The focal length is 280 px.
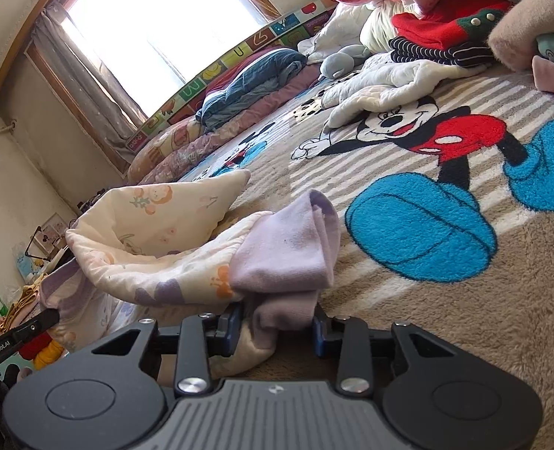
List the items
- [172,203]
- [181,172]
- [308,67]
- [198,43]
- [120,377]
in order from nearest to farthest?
[120,377], [172,203], [308,67], [181,172], [198,43]

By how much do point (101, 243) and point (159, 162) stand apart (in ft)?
4.255

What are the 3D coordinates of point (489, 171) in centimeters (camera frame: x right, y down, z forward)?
(14.1, -3.8, 14.1)

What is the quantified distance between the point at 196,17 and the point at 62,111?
1271mm

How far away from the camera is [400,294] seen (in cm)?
12.6

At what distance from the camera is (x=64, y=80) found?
1360mm

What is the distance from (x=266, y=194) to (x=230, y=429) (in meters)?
0.327

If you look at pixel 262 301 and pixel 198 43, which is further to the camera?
pixel 198 43

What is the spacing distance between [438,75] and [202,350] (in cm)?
35.6

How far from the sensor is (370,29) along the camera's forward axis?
658mm

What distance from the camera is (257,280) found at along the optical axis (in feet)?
0.395

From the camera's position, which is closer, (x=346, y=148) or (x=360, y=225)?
(x=360, y=225)

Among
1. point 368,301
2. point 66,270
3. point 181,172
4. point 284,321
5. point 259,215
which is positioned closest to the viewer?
point 284,321

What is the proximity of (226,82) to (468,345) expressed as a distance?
5.090 feet

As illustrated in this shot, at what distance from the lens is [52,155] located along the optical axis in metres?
1.761

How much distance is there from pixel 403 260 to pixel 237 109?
118.7 centimetres

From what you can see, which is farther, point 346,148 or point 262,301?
point 346,148

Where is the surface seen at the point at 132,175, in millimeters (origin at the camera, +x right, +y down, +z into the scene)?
(-846, -298, 1450)

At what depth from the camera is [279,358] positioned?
0.456 feet

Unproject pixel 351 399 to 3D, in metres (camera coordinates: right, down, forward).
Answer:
(0.016, 0.037, 0.049)

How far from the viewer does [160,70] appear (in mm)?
1553

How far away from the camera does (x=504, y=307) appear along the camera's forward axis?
8.2 centimetres

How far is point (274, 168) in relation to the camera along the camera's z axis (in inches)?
16.17
